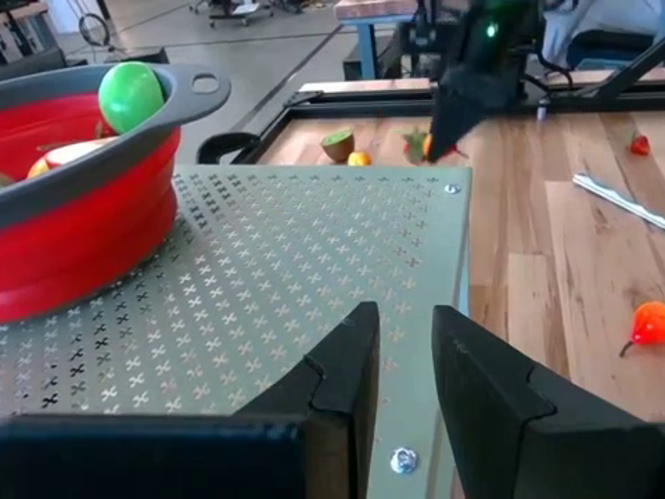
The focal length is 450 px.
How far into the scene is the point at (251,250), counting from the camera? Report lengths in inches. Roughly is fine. 10 in.
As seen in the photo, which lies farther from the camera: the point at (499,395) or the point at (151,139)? The point at (151,139).
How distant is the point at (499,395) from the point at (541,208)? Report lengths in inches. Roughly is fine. 19 in.
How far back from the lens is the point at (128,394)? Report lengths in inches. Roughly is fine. 7 in.
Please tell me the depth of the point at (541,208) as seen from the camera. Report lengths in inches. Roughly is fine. 19 in.
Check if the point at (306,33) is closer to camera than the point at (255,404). No.
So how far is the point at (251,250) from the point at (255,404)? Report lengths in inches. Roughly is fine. 8 in.
